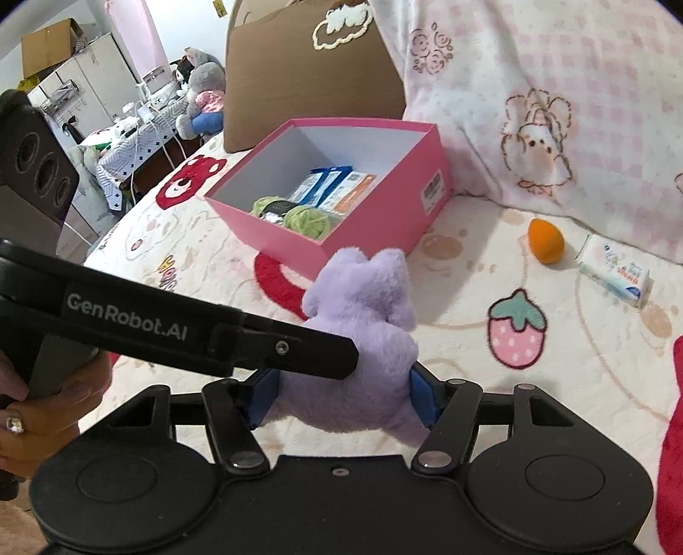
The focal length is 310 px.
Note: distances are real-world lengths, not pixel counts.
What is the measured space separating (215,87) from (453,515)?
1.462m

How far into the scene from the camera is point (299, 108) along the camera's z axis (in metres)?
0.571

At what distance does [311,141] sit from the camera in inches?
19.50

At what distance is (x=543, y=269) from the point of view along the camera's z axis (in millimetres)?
283

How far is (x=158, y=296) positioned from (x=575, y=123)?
39.1 centimetres

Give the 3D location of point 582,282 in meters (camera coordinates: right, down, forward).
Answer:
(0.247, -0.012, 0.255)

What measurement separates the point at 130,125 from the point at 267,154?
1.236 meters

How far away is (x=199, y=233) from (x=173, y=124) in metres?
0.979

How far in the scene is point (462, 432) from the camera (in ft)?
0.217

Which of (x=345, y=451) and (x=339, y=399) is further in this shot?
(x=345, y=451)

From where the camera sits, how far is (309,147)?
0.512m

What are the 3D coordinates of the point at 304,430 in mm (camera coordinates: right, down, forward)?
(-33, 127, 277)

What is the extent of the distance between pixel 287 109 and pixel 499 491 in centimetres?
71.0

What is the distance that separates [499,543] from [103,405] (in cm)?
56.4

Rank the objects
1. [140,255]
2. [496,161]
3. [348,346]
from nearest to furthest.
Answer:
[348,346]
[496,161]
[140,255]

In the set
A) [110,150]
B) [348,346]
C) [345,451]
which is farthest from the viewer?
[110,150]

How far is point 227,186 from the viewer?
0.458m

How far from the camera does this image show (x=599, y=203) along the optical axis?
0.822ft

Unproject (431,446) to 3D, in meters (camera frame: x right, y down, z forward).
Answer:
(0.020, 0.033, 0.061)

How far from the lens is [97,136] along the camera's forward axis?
1.239 m

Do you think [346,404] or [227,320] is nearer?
[227,320]

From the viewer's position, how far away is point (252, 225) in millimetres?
376

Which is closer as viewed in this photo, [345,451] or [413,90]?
[345,451]
